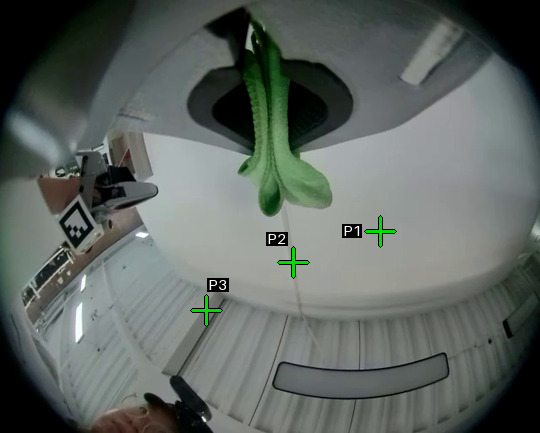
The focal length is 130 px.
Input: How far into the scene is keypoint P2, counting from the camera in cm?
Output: approx. 72 centimeters
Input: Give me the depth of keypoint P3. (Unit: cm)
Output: approx. 119 centimeters
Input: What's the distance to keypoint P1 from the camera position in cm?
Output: approx. 47 centimeters
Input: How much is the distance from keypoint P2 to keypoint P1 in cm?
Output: approx. 49 centimeters
